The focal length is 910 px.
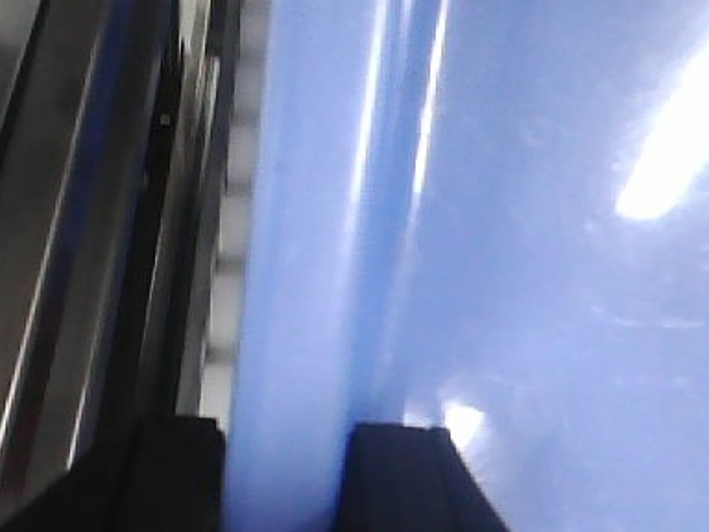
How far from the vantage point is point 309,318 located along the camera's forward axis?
0.099 m

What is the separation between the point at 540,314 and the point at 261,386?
6.9cm

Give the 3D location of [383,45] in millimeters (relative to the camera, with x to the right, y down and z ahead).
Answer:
(3, -24, 99)

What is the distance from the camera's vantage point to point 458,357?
15.5 centimetres

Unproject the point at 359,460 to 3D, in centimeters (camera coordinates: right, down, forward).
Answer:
(0.0, 2.2, 10.0)

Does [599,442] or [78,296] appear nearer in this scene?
[599,442]

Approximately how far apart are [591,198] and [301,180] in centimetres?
6.6

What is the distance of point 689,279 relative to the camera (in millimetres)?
155

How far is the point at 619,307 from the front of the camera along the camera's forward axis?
15.4cm

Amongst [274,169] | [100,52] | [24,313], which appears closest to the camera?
[274,169]

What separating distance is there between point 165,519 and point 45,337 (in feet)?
0.749

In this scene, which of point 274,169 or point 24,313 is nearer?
point 274,169

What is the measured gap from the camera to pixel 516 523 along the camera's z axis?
0.547ft

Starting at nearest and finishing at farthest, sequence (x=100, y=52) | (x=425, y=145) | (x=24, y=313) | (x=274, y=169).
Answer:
(x=274, y=169), (x=425, y=145), (x=24, y=313), (x=100, y=52)

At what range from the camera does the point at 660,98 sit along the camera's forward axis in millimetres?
147

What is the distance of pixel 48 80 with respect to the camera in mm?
338

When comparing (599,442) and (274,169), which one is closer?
(274,169)

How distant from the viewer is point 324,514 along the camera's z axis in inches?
3.98

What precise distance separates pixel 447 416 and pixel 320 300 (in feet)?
0.215

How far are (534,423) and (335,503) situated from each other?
0.066 meters

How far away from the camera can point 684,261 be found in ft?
0.504

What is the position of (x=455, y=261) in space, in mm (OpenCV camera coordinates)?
(16, -1, 151)

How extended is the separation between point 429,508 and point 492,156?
0.069 m
